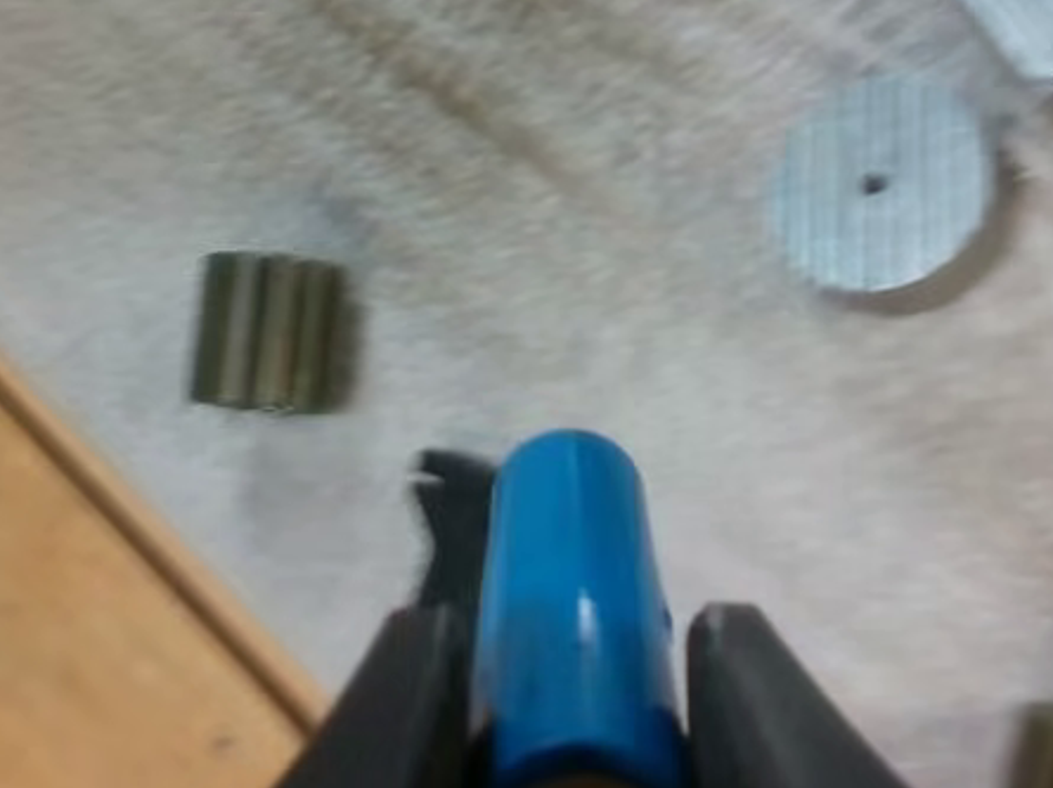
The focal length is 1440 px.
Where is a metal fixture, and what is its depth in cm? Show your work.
Location: (886, 188)
Endpoints: (772, 186), (997, 186)
Apparent span = 997 - 772 = 225 px
True span ~ 4.8 cm
Depth = focal length * true span / apparent span = 1440 * 4.8 / 225 = 30.7 cm
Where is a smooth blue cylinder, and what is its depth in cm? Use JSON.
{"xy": [573, 689], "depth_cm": 9.7}
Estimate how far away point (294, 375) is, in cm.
38.6
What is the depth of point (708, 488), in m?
0.352
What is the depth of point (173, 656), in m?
0.417
